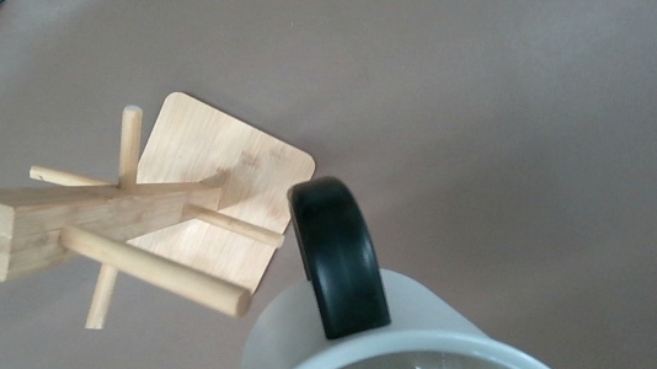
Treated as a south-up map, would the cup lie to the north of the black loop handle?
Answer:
yes
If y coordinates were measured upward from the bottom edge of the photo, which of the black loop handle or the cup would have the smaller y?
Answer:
the cup
